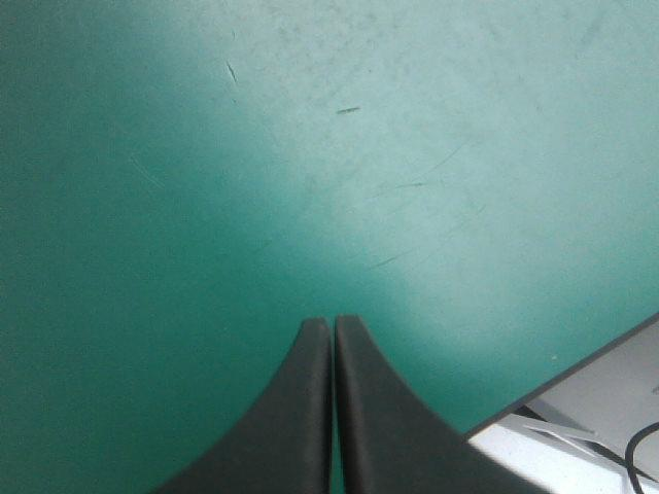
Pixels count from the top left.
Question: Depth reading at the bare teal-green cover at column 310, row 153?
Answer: about 21.0 centimeters

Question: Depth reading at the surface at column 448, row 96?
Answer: about 20.9 centimeters

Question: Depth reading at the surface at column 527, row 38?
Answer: about 20.9 centimeters

